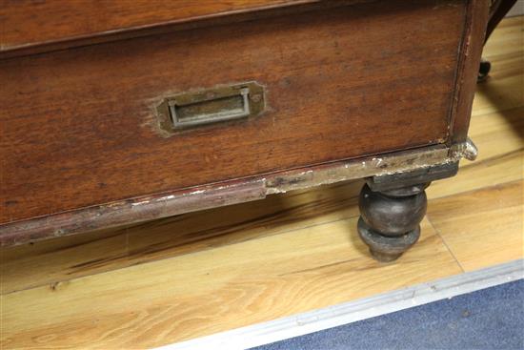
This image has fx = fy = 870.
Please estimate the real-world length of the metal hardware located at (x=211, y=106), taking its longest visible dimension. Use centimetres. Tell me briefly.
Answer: About 10.0 cm.
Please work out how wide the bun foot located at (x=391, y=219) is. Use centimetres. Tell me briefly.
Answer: My estimate is 7.7 cm.
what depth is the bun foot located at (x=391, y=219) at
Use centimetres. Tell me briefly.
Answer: Maybe 95.5 cm.
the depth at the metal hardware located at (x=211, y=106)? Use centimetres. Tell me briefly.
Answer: 82.9 cm from the camera.
